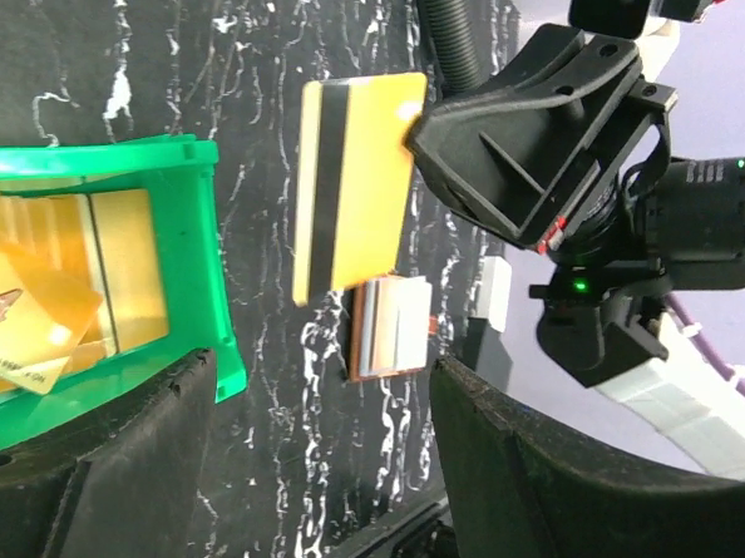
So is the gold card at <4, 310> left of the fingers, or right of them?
left
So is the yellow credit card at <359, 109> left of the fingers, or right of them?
right
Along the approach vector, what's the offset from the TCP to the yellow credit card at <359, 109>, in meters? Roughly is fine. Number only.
0.09
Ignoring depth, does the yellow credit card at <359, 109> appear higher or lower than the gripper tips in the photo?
Higher.
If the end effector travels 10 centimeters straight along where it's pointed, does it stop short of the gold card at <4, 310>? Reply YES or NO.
NO.
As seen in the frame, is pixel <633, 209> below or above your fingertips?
Above.
